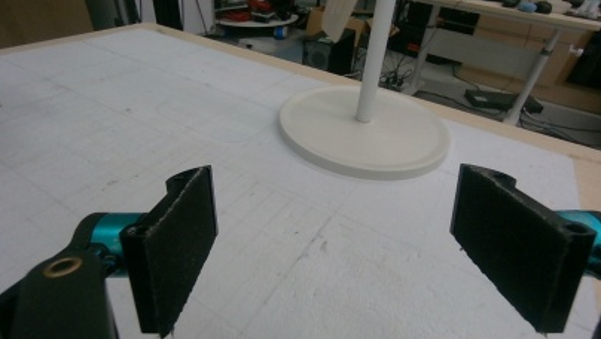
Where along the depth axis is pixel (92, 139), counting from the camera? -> 34 cm
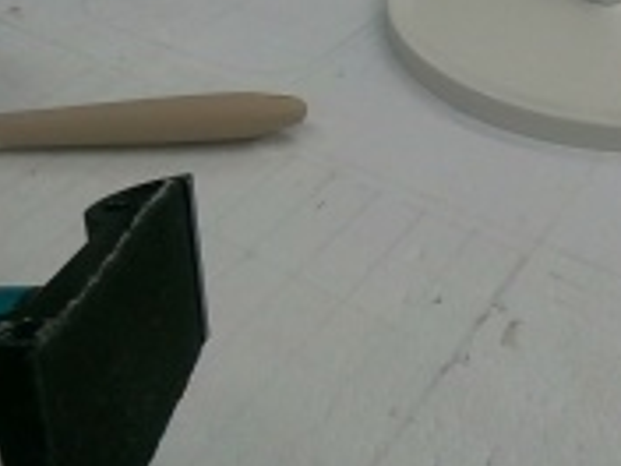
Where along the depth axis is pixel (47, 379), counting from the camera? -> 7 cm
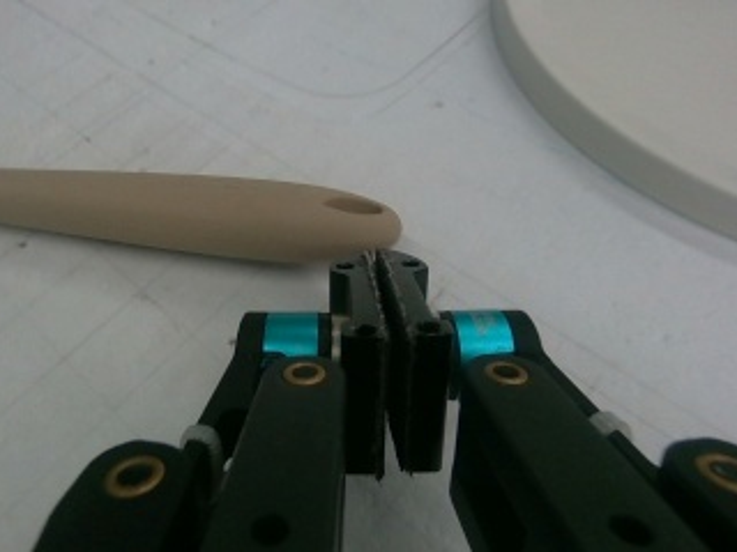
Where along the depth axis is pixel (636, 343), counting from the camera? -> 12 cm
